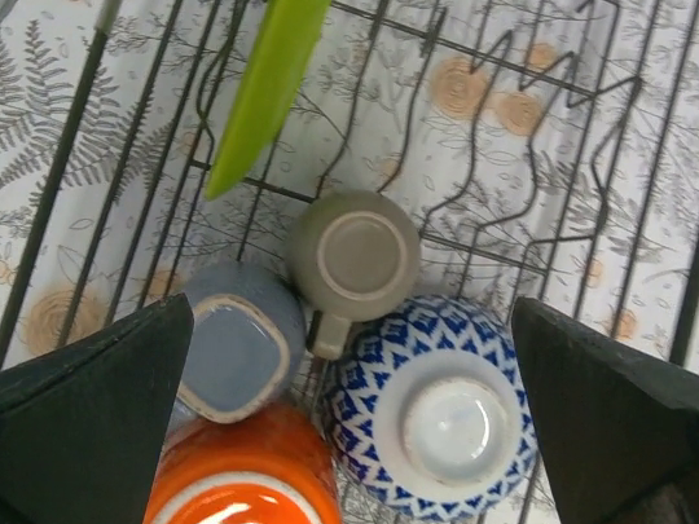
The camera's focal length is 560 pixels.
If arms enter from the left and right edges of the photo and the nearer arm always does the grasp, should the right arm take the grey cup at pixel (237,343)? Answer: no
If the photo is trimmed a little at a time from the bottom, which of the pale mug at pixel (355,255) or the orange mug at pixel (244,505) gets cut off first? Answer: the orange mug
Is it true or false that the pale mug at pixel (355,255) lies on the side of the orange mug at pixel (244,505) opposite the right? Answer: false
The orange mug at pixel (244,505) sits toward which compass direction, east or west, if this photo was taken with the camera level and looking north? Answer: west
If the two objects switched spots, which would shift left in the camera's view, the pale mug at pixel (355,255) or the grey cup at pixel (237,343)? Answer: the pale mug
